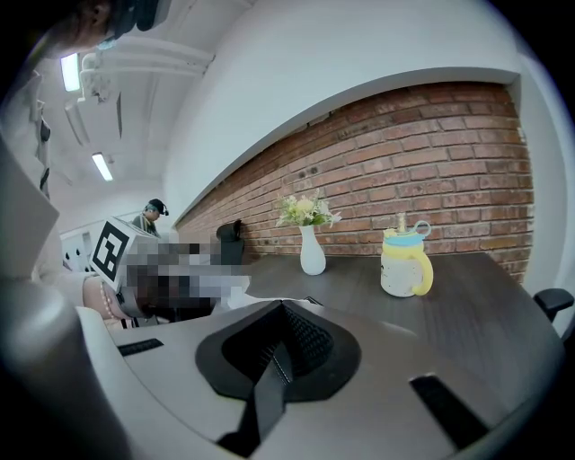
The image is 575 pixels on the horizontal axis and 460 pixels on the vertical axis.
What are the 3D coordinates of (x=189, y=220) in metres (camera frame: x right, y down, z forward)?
(-1.797, -0.254, 2.241)

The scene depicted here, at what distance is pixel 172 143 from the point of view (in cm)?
163.1

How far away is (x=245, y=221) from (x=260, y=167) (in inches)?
17.57

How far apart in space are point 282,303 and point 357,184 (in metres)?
0.596

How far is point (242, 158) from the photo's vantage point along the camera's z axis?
2.572ft

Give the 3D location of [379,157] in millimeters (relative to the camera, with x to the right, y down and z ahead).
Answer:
(386, -309, 438)

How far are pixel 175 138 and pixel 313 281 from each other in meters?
2.638

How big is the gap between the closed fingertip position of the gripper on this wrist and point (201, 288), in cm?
8.2

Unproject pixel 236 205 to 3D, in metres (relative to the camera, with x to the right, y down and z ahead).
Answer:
(-0.407, -0.245, 1.107)

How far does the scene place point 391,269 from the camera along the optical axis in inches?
11.24

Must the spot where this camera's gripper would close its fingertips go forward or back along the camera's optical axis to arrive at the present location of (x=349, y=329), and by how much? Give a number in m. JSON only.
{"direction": "back", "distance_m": 0.044}

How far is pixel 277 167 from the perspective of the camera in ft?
2.492

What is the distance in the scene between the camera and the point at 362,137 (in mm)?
452

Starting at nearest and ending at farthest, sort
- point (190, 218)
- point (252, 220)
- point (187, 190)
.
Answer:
1. point (252, 220)
2. point (187, 190)
3. point (190, 218)

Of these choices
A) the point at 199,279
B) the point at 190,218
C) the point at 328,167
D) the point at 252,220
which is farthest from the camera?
the point at 190,218

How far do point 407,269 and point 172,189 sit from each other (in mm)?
2872

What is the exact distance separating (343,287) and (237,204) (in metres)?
1.002

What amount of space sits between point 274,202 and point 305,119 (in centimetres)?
49.1

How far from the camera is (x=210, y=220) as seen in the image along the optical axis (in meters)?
1.544

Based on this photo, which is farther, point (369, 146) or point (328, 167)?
point (328, 167)

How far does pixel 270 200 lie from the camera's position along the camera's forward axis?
2.808 ft

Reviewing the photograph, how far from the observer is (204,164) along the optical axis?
1048 millimetres

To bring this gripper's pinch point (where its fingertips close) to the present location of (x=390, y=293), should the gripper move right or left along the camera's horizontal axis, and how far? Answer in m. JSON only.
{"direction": "right", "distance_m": 0.295}

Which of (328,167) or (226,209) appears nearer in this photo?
(328,167)

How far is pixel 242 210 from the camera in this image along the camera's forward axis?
1075mm

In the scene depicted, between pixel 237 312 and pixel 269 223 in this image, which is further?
pixel 269 223

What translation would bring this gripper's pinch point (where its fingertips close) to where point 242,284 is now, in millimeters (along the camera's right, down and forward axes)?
(-41, 5, 39)
